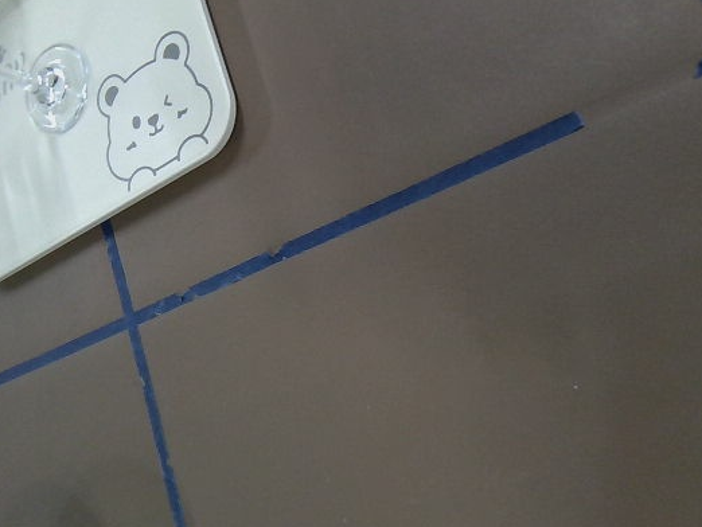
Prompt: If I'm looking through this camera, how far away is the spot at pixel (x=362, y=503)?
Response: The z-distance from the camera to the spot at pixel (x=362, y=503) is 357 millimetres.

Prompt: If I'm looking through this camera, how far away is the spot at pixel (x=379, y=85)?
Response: The z-distance from the camera to the spot at pixel (x=379, y=85) is 361 millimetres.

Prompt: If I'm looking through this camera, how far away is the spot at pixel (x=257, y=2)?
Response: The z-distance from the camera to the spot at pixel (x=257, y=2) is 404 millimetres.

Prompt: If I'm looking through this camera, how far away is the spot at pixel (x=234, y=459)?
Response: The z-distance from the camera to the spot at pixel (x=234, y=459) is 398 millimetres.

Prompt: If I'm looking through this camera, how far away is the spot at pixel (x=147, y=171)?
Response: The z-distance from the camera to the spot at pixel (x=147, y=171) is 439 millimetres.

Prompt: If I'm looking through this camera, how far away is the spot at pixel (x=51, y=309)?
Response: The z-distance from the camera to the spot at pixel (x=51, y=309) is 484 millimetres.

